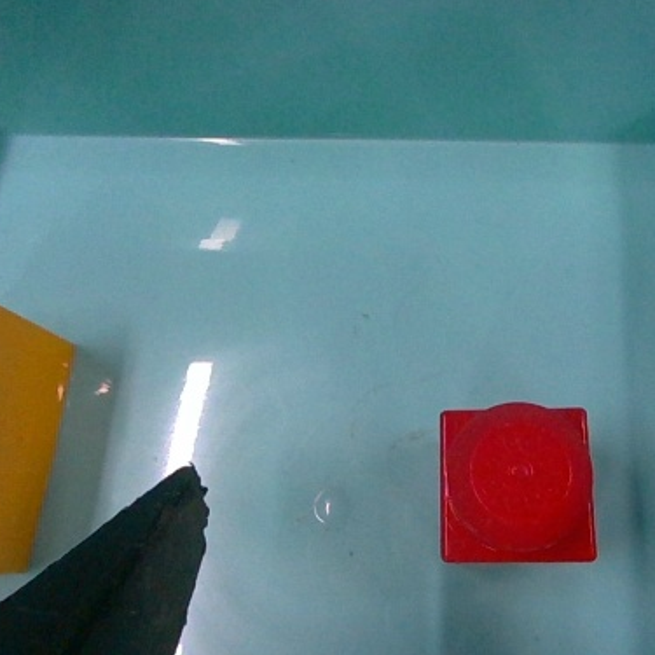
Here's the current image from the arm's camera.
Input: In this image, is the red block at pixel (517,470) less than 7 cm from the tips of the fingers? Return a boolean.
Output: true
